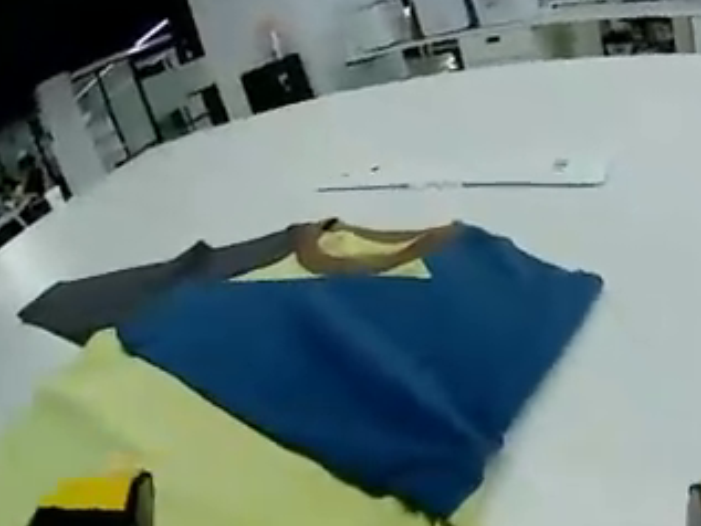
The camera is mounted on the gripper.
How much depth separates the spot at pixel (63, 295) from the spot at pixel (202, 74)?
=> 106.6 inches
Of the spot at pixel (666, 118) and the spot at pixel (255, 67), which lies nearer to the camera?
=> the spot at pixel (666, 118)
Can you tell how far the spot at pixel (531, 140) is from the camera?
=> 17.1 inches
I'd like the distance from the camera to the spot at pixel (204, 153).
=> 41.6 inches
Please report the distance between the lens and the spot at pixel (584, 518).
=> 4.7 inches
